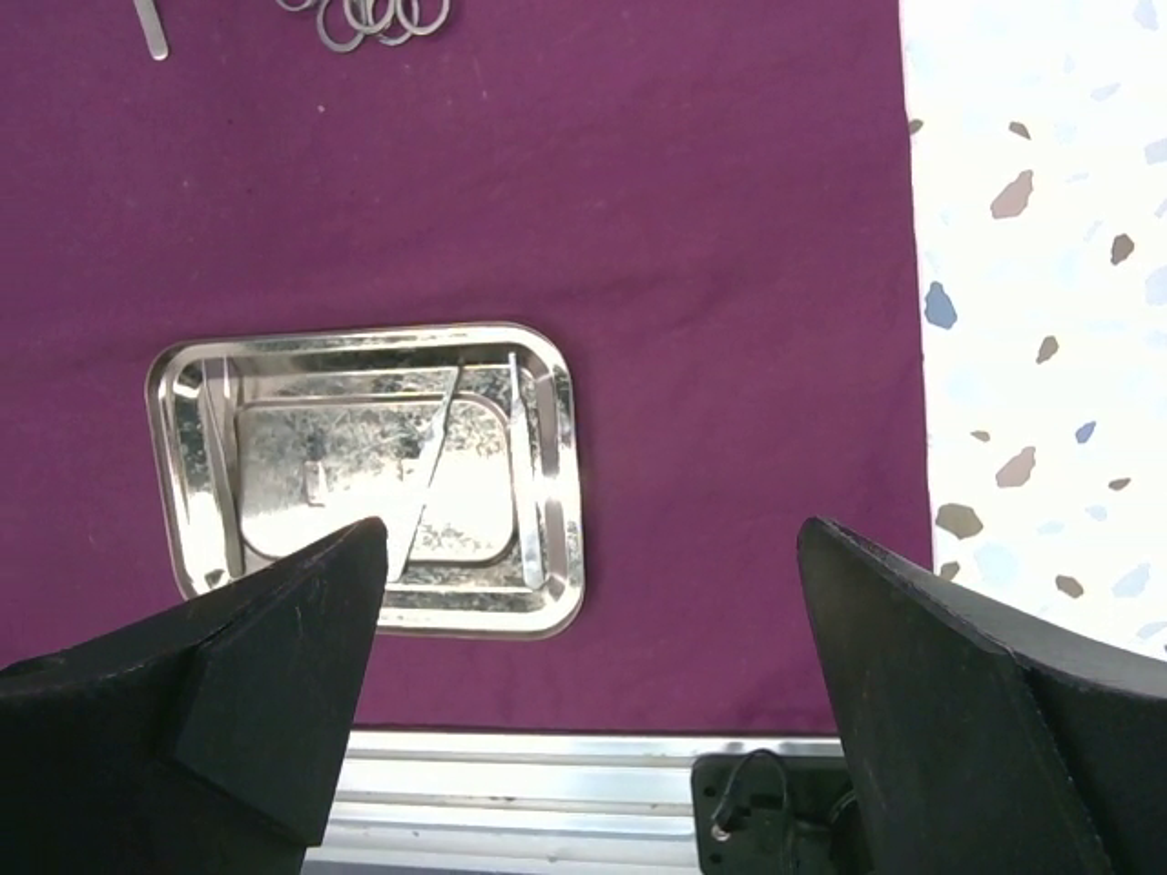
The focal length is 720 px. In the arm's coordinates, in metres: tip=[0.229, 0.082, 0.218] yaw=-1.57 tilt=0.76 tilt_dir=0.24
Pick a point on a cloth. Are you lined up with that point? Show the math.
Cloth: pixel (662, 183)
Where the gripper would land if lowered straight down: (690, 424)
Error right in the picture: about -0.014 m
Error up in the picture: about 0.113 m
Picture right, in the arm's axes = (cos(yaw), sin(yaw)) = (cos(-1.57), sin(-1.57)) = (0.001, -1.000)
Picture up, in the arm's axes = (-sin(yaw), cos(yaw)) = (1.000, 0.001)
Move = error right * picture right + error up * picture up = -0.014 * (0.001, -1.000) + 0.113 * (1.000, 0.001) = (0.113, 0.014) m
Goal = tip + move = (0.229, 0.082) + (0.113, 0.014) = (0.342, 0.096) m
Distance to move = sqrt(0.113^2 + 0.014^2) = 0.114 m
Lined up (within 0.02 m)? 0.114 >= 0.02, so no
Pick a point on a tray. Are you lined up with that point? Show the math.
Tray: pixel (289, 438)
Where the gripper would land if lowered straight down: (690, 424)
Error right in the picture: about -0.220 m
Error up in the picture: about -0.012 m
Picture right, in the arm's axes = (cos(yaw), sin(yaw)) = (cos(-1.57), sin(-1.57)) = (0.001, -1.000)
Picture up, in the arm's axes = (-sin(yaw), cos(yaw)) = (1.000, 0.001)
Move = error right * picture right + error up * picture up = -0.220 * (0.001, -1.000) + (-0.012) * (1.000, 0.001) = (-0.012, 0.220) m
Goal = tip + move = (0.229, 0.082) + (-0.012, 0.220) = (0.217, 0.302) m
Distance to move = sqrt((-0.012)^2 + 0.220^2) = 0.220 m
Lined up (within 0.02 m)? 0.220 >= 0.02, so no
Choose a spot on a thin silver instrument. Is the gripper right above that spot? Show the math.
Thin silver instrument: pixel (407, 524)
Where the gripper would land if lowered straight down: (690, 424)
Error right in the picture: about -0.152 m
Error up in the picture: about -0.057 m
Picture right, in the arm's axes = (cos(yaw), sin(yaw)) = (cos(-1.57), sin(-1.57)) = (0.001, -1.000)
Picture up, in the arm's axes = (-sin(yaw), cos(yaw)) = (1.000, 0.001)
Move = error right * picture right + error up * picture up = -0.152 * (0.001, -1.000) + (-0.057) * (1.000, 0.001) = (-0.057, 0.152) m
Goal = tip + move = (0.229, 0.082) + (-0.057, 0.152) = (0.172, 0.234) m
Distance to move = sqrt((-0.057)^2 + 0.152^2) = 0.162 m
Lined up (within 0.02 m)? 0.162 >= 0.02, so no
